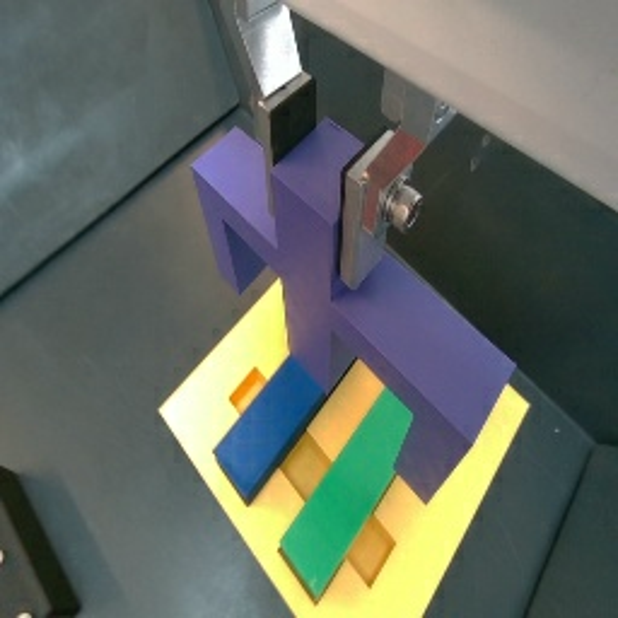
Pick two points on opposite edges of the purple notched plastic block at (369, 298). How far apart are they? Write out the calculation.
True span: about 15.7 cm
Endpoints: (227, 135), (480, 426)
Span in the image = sqrt((480 - 227)^2 + (426 - 135)^2) = 386 px
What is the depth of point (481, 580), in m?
0.326
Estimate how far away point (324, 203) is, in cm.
13.0
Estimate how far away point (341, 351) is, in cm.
19.0
